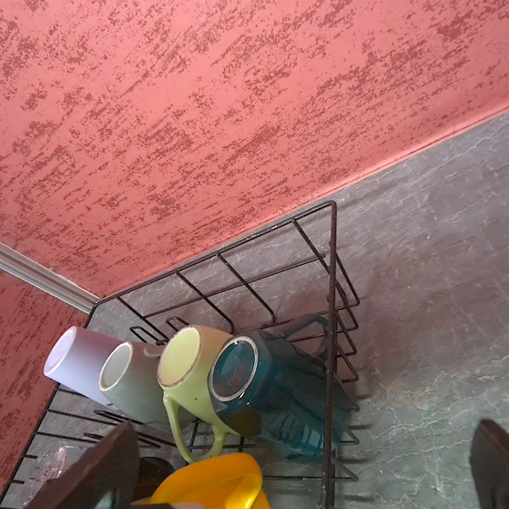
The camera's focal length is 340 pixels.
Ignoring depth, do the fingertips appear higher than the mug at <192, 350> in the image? no
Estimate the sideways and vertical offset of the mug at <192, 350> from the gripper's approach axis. left: 0.101 metres; down: 0.129 metres
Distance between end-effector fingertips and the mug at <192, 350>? approximately 0.242 metres
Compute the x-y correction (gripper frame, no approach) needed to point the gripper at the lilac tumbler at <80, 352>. left: 0.270 metres; down: 0.202 metres
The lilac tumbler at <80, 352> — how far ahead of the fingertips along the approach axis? approximately 0.256 metres
